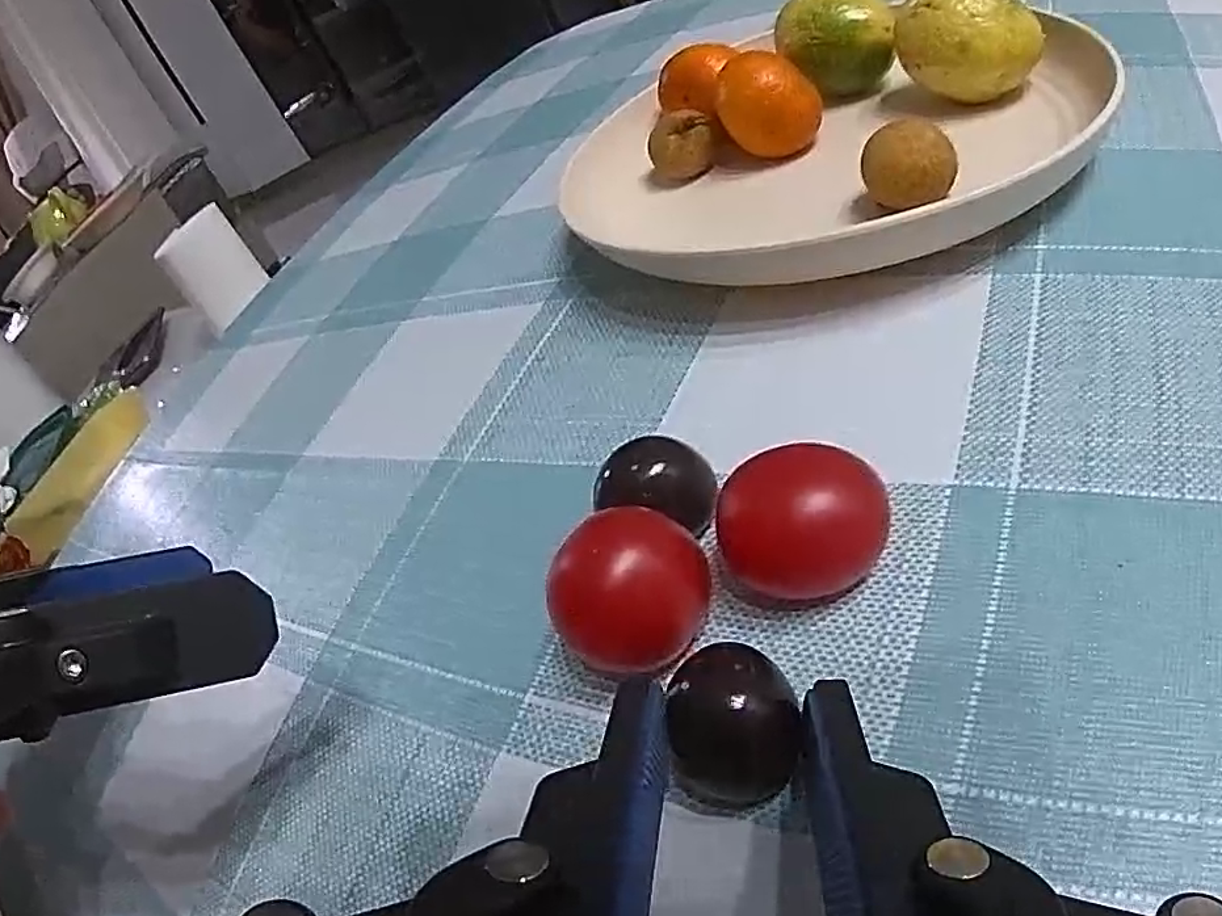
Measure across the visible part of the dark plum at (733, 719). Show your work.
Physical size ≈ 2.7 cm
Opposite edges: (722, 642), (746, 809)
Size in the image = √((746 - 722)² + (809 - 642)²) = 169 px
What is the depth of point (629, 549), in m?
0.138
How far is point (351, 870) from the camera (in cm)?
15.2
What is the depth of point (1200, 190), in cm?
20.2
